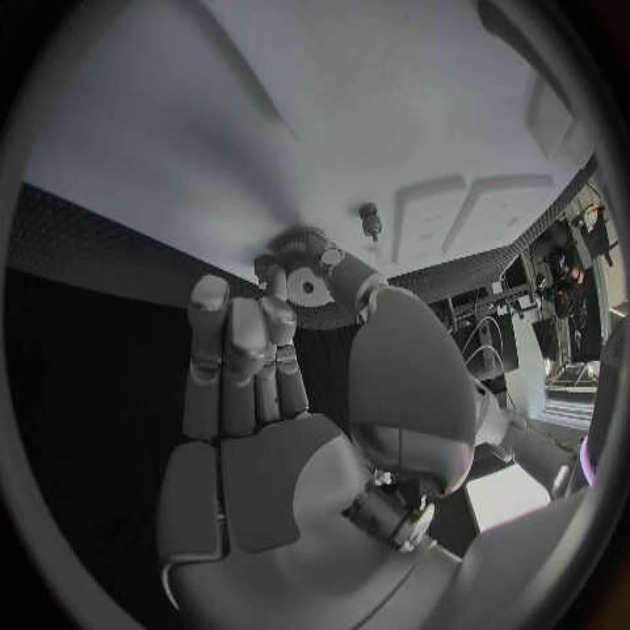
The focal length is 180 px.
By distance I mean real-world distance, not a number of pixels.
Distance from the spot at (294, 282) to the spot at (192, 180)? About 9.3 centimeters
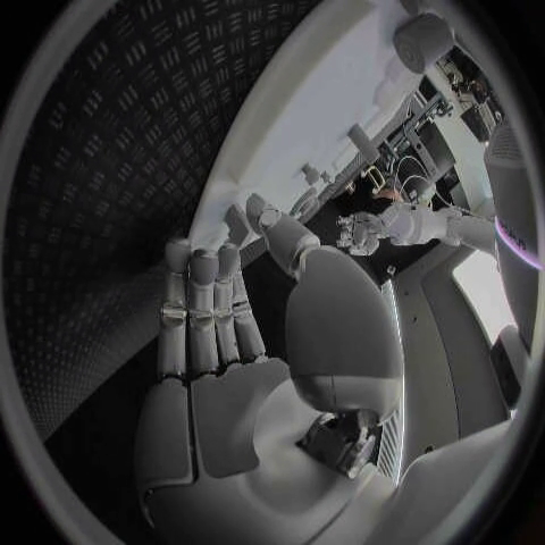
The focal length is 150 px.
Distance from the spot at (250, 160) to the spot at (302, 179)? About 11.2 centimeters
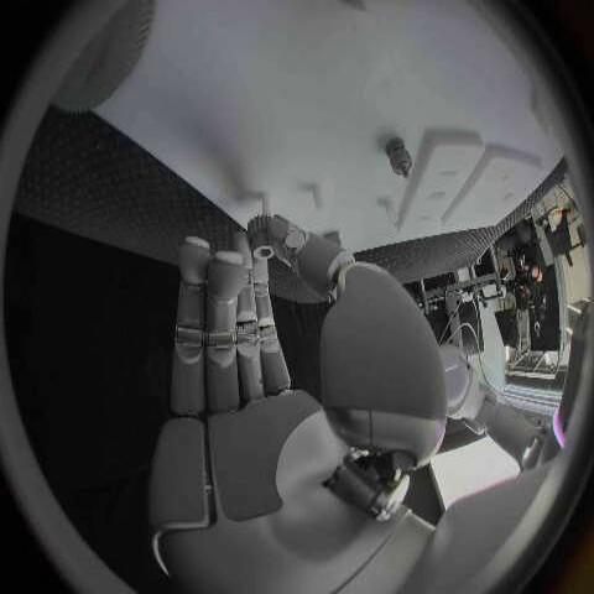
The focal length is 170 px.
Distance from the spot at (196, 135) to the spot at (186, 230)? About 9.9 centimeters
